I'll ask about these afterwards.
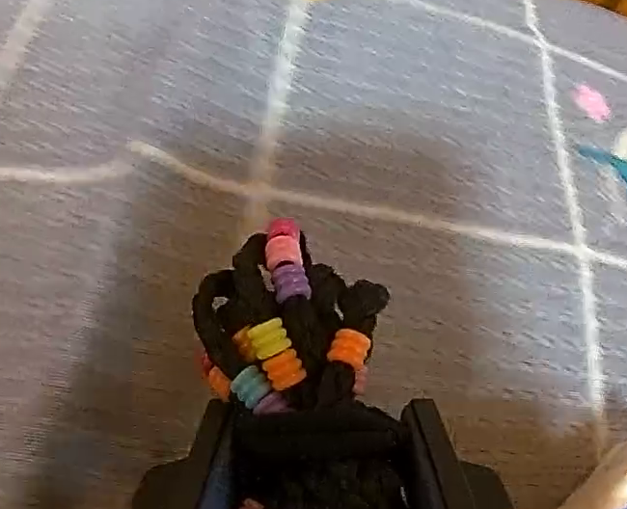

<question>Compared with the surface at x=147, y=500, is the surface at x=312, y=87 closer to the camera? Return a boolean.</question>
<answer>false</answer>
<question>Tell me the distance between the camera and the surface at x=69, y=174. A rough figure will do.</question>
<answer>It's roughly 0.16 metres from the lens.</answer>
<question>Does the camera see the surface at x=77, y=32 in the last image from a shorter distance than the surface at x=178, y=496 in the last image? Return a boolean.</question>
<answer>false</answer>
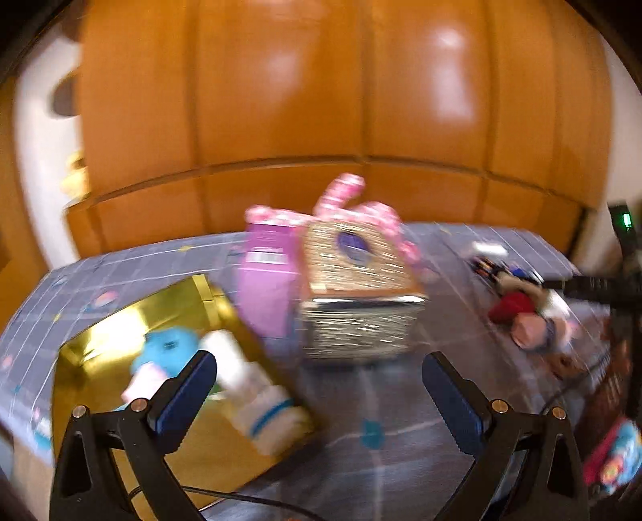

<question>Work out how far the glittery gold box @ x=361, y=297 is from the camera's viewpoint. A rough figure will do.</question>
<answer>Close to 0.21 metres.</answer>
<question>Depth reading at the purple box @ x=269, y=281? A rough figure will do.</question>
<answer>Somewhere near 0.25 metres.</answer>
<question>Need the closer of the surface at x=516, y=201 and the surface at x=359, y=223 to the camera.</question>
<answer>The surface at x=359, y=223 is closest.</answer>
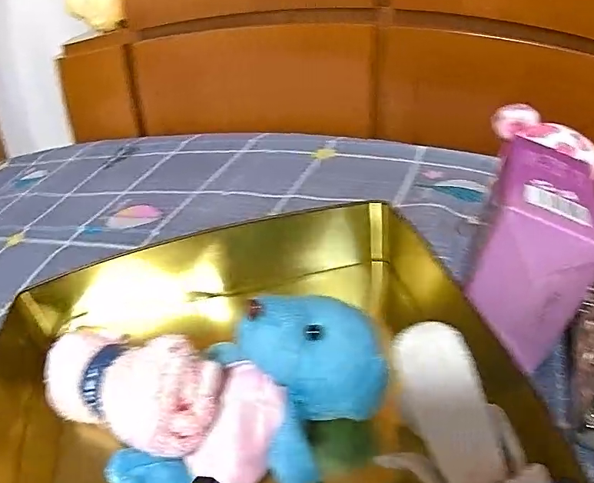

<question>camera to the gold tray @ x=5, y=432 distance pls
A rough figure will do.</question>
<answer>Somewhere near 0.23 metres.</answer>
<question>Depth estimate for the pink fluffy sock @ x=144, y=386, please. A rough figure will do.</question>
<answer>Close to 0.20 metres.</answer>
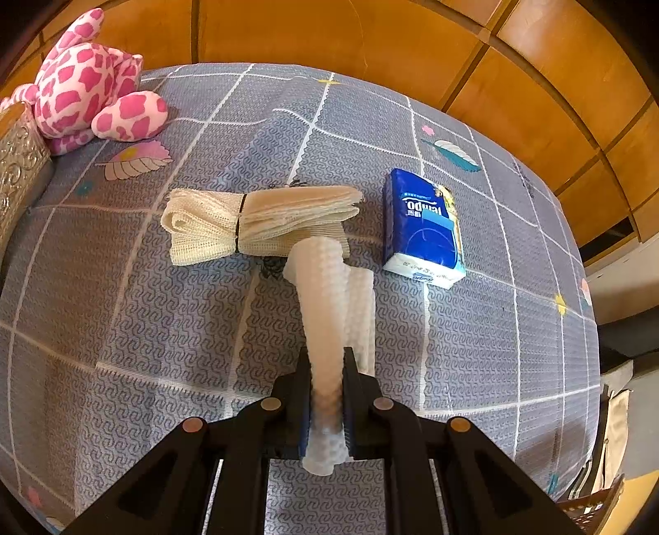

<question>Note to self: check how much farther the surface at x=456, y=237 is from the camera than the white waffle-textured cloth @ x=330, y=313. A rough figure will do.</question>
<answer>I'd say 0.04 metres.</answer>
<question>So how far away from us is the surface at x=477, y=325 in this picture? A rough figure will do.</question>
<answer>0.16 metres from the camera.</answer>
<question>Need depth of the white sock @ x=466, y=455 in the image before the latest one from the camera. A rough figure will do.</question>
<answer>About 0.16 metres from the camera.</answer>
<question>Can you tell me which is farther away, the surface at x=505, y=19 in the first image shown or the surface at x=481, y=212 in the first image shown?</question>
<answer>Probably the surface at x=505, y=19 in the first image shown.</answer>
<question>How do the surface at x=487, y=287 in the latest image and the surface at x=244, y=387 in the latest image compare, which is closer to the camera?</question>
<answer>The surface at x=244, y=387 in the latest image is nearer the lens.</answer>
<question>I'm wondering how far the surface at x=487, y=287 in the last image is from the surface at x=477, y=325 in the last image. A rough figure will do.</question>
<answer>Looks like 0.04 metres.</answer>
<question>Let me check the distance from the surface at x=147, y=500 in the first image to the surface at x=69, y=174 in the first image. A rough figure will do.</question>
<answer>Roughly 0.11 metres.</answer>
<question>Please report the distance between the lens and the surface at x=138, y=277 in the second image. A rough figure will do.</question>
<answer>Close to 0.41 metres.</answer>
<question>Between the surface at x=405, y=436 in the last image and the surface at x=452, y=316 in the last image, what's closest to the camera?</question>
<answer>Going with the surface at x=405, y=436 in the last image.</answer>
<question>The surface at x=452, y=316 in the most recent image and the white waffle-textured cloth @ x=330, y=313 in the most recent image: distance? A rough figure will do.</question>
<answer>Around 0.10 metres.</answer>
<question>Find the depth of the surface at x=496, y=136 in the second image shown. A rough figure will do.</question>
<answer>Maybe 0.48 metres.</answer>
